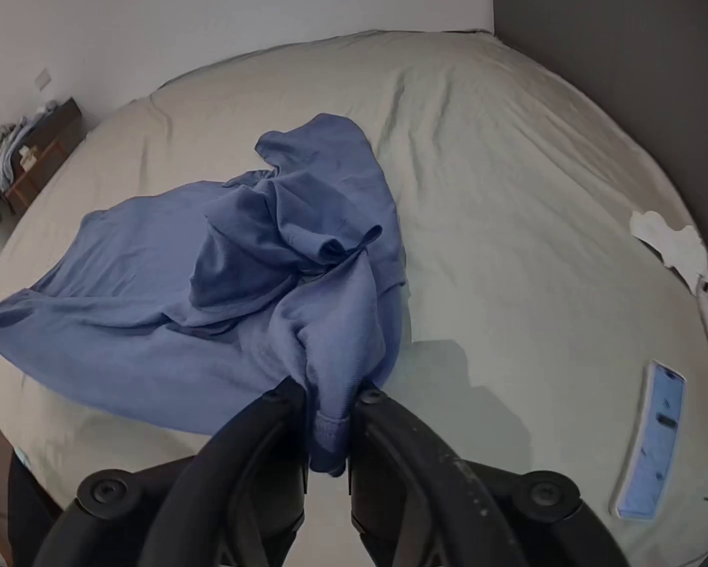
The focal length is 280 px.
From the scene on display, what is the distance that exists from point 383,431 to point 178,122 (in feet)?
2.806

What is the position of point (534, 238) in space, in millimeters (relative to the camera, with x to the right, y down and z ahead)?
(204, -46, 278)

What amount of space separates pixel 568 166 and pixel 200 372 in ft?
1.734

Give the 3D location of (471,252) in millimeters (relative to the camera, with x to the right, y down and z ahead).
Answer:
(124, -30, 281)

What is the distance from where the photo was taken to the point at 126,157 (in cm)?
54.8

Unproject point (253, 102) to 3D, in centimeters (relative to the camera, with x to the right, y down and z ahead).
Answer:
(-23.9, -43.4, 56.1)

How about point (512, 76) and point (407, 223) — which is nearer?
point (407, 223)

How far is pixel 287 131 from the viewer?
413 mm

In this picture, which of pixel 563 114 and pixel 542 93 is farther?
pixel 542 93

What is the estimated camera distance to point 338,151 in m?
0.373

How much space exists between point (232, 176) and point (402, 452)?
44.7 centimetres

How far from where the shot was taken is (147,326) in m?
0.230

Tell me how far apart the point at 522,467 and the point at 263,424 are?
0.725 ft

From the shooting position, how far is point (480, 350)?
23.1cm

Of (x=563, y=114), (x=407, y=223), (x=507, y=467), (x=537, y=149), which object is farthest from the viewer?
(x=563, y=114)

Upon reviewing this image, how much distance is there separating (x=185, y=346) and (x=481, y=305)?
268 millimetres

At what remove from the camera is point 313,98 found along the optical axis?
1.710ft

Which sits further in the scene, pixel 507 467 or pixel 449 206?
pixel 449 206

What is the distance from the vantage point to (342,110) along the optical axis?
47.1 centimetres

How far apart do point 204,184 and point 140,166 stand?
0.311 meters

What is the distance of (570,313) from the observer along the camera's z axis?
0.757ft

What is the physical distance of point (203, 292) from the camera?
205 millimetres

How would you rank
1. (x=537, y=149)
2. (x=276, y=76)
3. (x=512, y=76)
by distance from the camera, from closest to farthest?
1. (x=537, y=149)
2. (x=512, y=76)
3. (x=276, y=76)
